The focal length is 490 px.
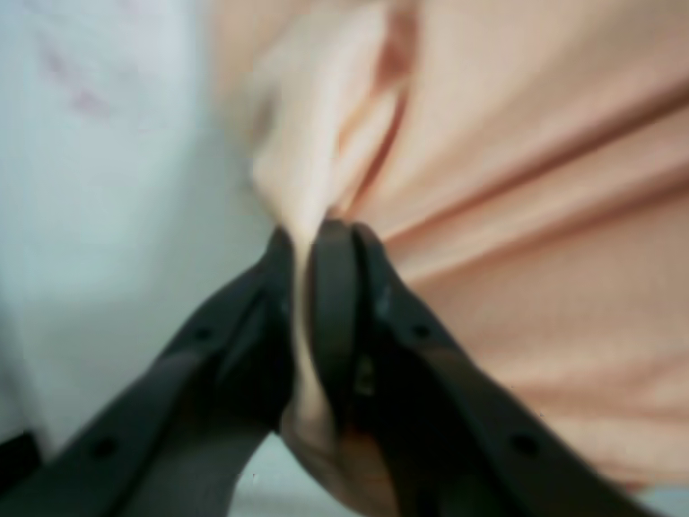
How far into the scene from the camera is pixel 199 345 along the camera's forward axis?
81 millimetres

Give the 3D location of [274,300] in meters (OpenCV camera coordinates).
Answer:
(-0.014, 0.008, 0.092)

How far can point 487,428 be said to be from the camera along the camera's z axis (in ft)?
0.213

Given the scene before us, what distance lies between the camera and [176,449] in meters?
0.064

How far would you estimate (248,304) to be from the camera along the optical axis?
9.1cm

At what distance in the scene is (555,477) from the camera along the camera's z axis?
0.190ft

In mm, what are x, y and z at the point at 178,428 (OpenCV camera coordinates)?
(-23, 24, 66)

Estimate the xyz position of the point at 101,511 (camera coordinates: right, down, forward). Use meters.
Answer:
(-0.027, 0.028, 0.051)

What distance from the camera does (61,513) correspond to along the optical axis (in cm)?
5.0

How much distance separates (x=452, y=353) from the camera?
0.081 m

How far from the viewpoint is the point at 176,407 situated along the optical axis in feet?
0.219

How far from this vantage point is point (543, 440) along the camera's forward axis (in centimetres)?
6.4
